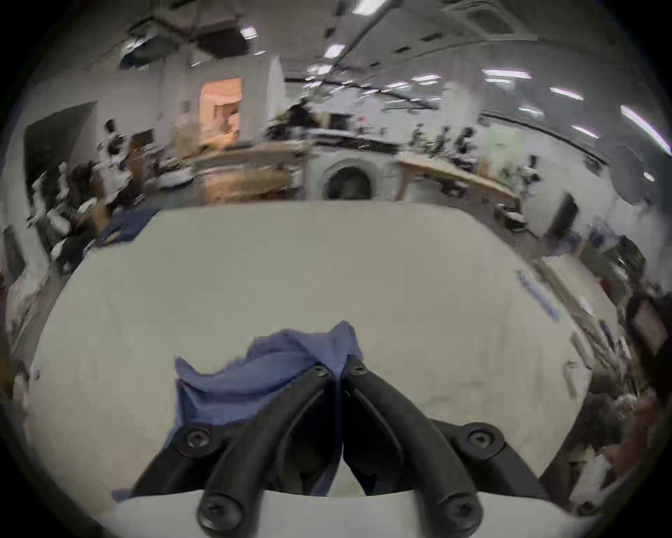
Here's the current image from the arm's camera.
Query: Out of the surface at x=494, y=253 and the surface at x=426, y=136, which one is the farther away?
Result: surface at x=426, y=136
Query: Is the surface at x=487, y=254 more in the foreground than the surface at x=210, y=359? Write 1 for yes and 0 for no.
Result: 0
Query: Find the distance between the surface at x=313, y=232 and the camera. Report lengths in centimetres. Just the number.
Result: 61.9
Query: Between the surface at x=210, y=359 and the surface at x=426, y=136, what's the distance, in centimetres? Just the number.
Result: 716.4
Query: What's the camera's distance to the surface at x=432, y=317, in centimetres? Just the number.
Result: 40.3
